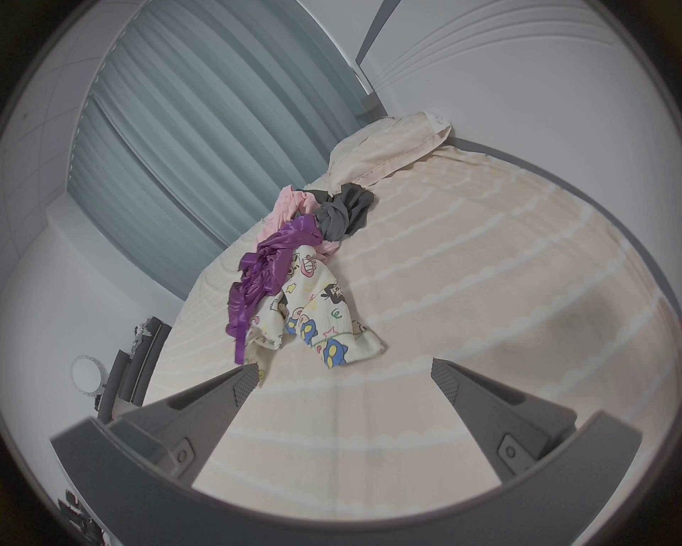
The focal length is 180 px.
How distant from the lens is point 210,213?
1410 mm

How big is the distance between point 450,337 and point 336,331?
0.142 metres

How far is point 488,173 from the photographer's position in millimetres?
283

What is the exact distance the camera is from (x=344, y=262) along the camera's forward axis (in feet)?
1.217

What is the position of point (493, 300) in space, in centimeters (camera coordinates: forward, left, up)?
(17.7, -18.2, -3.1)

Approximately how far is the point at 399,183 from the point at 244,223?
1.498 metres

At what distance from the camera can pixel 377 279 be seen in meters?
0.302

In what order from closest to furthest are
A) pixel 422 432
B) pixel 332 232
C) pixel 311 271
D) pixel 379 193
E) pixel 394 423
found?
pixel 422 432, pixel 394 423, pixel 311 271, pixel 332 232, pixel 379 193

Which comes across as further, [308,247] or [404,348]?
[308,247]

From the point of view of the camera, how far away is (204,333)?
58.5 cm

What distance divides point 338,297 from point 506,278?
240 mm

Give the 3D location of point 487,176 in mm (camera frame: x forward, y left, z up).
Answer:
(283, -299, 197)

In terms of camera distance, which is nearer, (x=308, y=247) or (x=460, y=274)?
(x=460, y=274)

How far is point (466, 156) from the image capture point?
345 millimetres

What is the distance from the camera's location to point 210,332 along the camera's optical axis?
0.560m

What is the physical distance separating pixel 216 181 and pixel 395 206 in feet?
4.994

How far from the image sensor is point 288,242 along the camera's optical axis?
367 mm

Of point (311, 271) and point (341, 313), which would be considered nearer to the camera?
point (341, 313)

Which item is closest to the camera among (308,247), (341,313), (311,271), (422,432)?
(422,432)

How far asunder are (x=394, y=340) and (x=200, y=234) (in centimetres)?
201.6

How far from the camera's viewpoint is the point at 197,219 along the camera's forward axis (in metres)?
1.424

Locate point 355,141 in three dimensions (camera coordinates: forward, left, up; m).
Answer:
(0.732, -0.071, 0.608)

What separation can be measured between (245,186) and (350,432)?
5.306ft
